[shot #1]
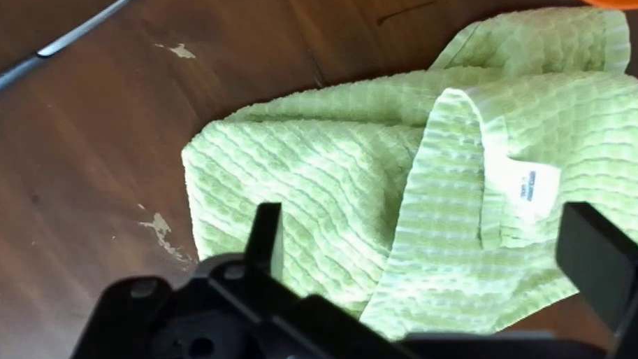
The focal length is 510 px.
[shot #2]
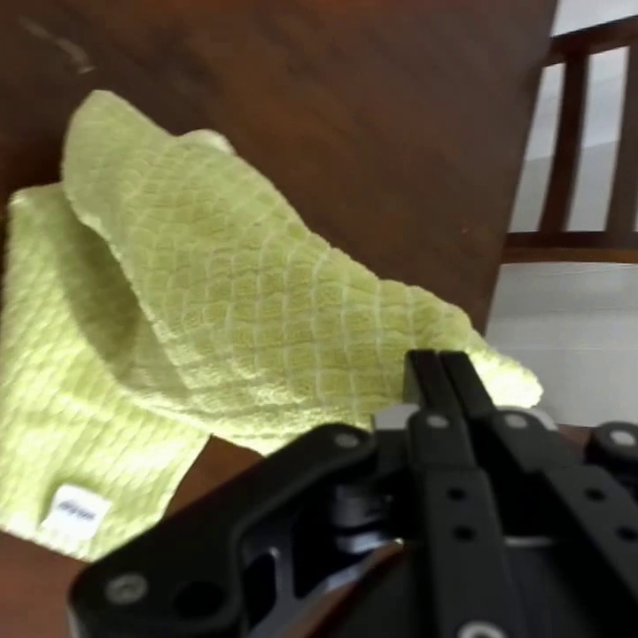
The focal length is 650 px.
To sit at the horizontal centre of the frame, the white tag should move right.
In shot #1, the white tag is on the right.
